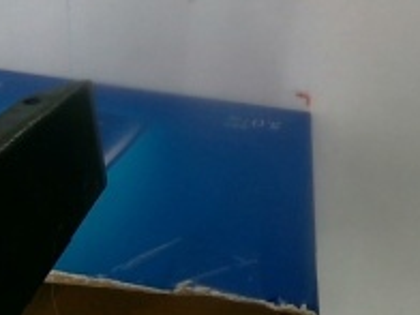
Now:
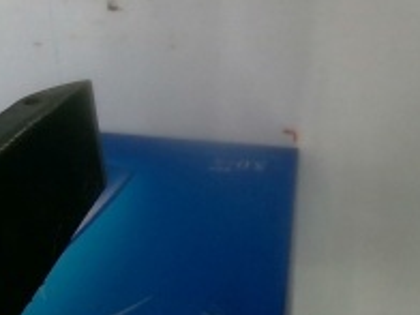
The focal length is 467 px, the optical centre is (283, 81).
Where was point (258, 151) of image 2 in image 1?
[270, 112]
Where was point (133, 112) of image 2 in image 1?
[144, 66]
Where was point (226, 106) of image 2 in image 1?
[240, 65]
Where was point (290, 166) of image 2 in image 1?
[304, 129]
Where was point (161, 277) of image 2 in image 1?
[189, 220]
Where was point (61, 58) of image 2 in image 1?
[72, 5]
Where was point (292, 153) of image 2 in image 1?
[305, 117]
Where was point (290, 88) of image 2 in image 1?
[307, 51]
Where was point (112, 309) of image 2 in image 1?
[143, 247]
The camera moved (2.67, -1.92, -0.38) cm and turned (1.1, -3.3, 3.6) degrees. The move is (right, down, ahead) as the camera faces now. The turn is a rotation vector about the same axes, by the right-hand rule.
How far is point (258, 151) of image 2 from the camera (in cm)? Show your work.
Match in image 1: (270, 112)
Lens distortion: small
Corrected for the turn = (270, 112) rotated by (-1.1, 3.3, -3.6) degrees = (299, 121)
Shift in x = 299 − 258 = 41 px
Pixels from centre = 299 − 283 = 16 px
Depth = (focal length × move right − pixels from centre × move ahead) / shift = (467 × 2.67 − 16 × (-0.38)) / 41 = (1246.89 − (-6.08)) / 41 = 1252.97 / 41 = 30.6 cm
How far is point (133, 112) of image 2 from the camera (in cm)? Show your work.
Match in image 1: (144, 66)
Lens distortion: small
Corrected for the turn = (144, 66) rotated by (-1.1, 3.3, -3.6) degrees = (172, 83)
Shift in x = 172 − 133 = 39 px
Pixels from centre = 172 − 283 = -111 px
Depth = (focal length × move right − pixels from centre × move ahead) / shift = (467 × 2.67 − (-111) × (-0.38)) / 39 = (1246.89 − 42.18) / 39 = 1204.71 / 39 = 30.9 cm
